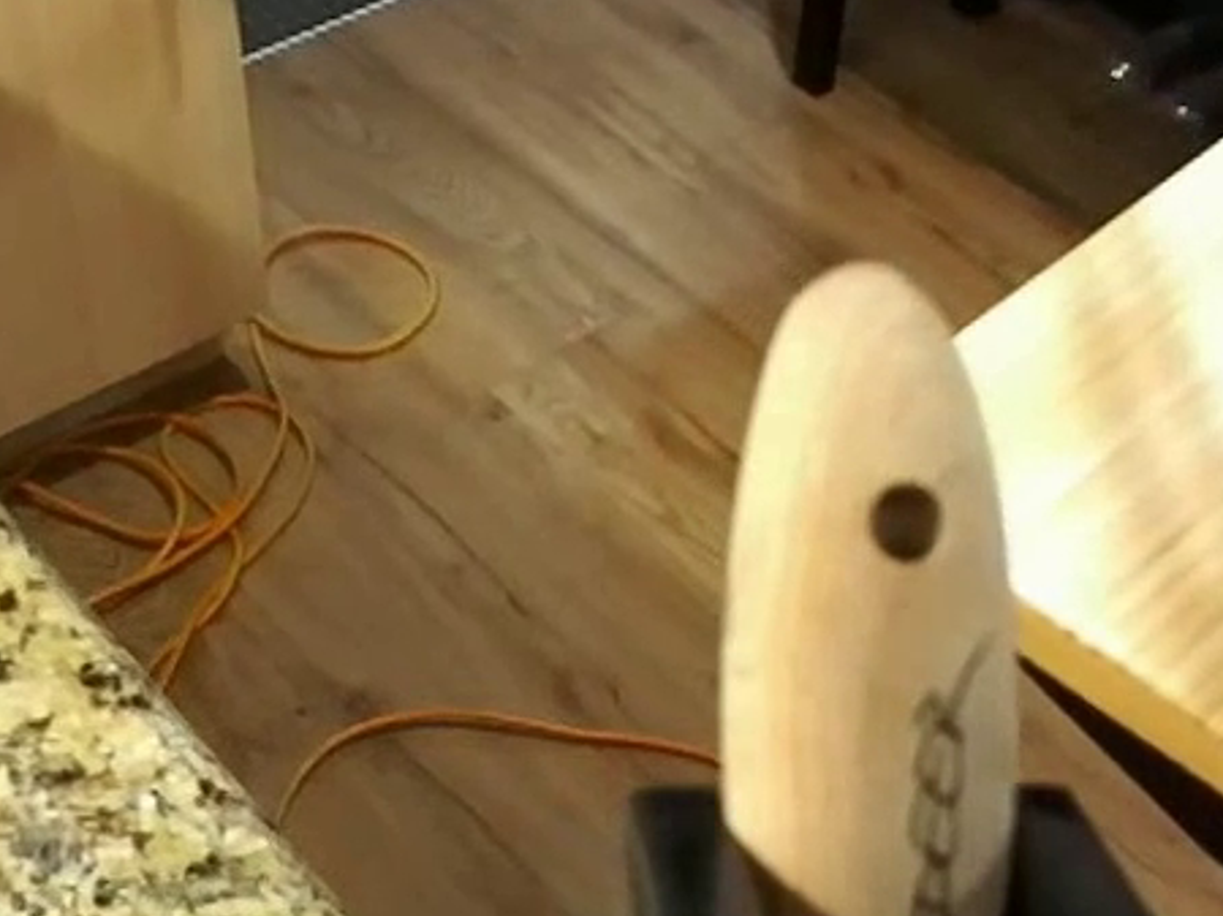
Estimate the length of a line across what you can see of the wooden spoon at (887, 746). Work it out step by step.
Real size ≈ 2.3 cm
Opposite edges: (718, 746), (1020, 746)
Apparent size = 1020 - 718 = 302 px
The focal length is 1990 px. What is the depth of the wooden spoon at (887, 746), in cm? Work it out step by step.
Distance = focal length × real size / apparent size = 1990 × 2.3 / 302 = 15.2 cm
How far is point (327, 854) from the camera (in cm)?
150.1
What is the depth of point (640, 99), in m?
2.090
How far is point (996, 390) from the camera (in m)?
0.510
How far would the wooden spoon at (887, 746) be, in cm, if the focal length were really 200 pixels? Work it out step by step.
Distance = focal length × real size / apparent size = 200 × 2.3 / 302 = 1.5 cm
